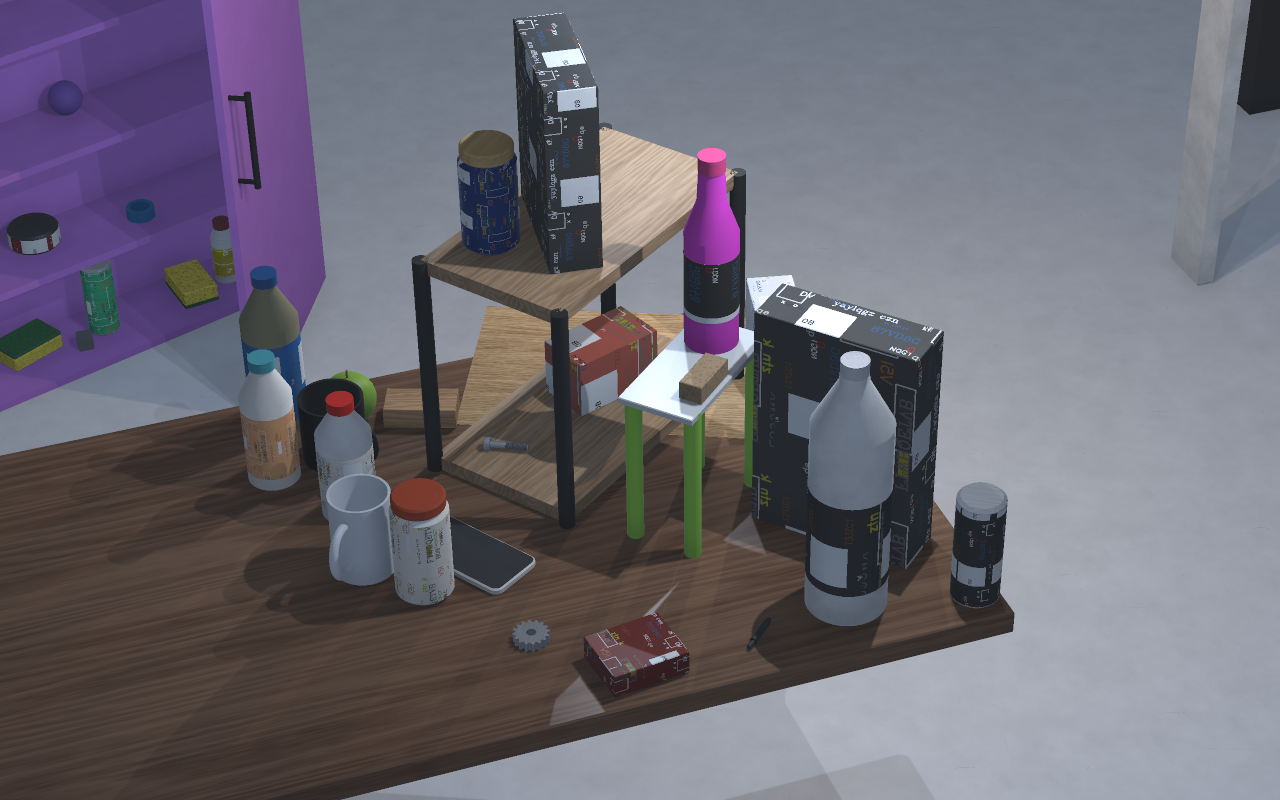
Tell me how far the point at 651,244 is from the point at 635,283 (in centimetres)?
179.4

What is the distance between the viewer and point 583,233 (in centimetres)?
280.7

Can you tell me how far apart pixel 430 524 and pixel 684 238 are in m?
0.401

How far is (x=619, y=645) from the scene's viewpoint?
2.725m

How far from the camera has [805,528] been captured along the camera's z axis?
290.5cm

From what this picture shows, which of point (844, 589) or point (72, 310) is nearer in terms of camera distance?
point (844, 589)

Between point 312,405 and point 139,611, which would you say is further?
point 312,405

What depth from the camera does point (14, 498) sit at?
2.985m

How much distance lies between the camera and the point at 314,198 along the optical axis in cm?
458.3

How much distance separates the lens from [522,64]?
2.811 m

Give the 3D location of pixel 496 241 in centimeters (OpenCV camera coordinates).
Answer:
(-15.4, -17.0, 284.3)

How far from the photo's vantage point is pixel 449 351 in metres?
4.515

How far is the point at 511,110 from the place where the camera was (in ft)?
16.998

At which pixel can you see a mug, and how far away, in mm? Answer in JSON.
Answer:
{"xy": [360, 529], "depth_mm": 2807}

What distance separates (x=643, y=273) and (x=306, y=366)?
63.3 centimetres

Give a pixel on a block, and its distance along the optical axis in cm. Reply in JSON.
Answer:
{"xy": [410, 408], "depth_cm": 307.0}

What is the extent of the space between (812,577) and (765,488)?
0.162m

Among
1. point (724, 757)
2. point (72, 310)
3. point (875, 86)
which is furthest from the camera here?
point (875, 86)

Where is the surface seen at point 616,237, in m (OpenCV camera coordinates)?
(-0.026, -0.177, 2.886)
